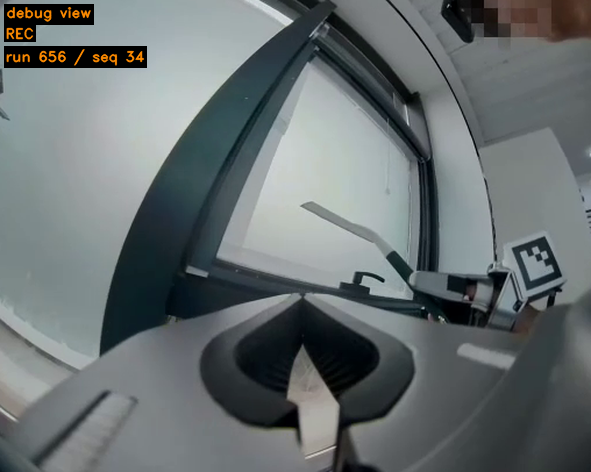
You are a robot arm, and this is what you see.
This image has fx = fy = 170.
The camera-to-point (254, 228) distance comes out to 14 in.
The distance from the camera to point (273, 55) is 11 in.
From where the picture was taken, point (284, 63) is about 11 in away.
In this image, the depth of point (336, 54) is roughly 16 in.
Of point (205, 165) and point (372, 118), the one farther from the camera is point (372, 118).
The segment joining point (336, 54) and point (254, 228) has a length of 26 in.
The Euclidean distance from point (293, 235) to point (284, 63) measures 16 in.
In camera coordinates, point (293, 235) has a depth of 16 in.
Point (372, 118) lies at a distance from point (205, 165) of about 30 in.
